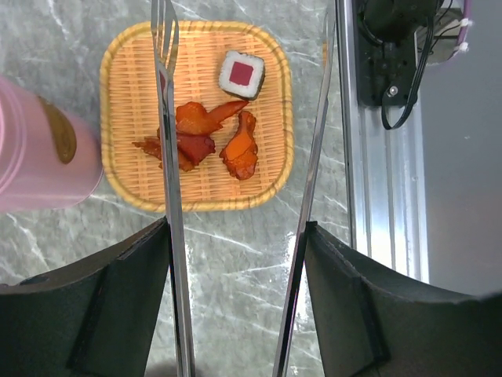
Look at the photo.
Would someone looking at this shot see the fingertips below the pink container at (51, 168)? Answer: yes
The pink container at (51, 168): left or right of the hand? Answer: left
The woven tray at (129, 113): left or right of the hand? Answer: left
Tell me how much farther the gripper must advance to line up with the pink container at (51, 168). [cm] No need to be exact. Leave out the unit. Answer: 8
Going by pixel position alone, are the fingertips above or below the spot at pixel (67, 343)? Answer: above
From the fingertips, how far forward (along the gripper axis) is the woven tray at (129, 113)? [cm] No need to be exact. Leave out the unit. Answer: 19
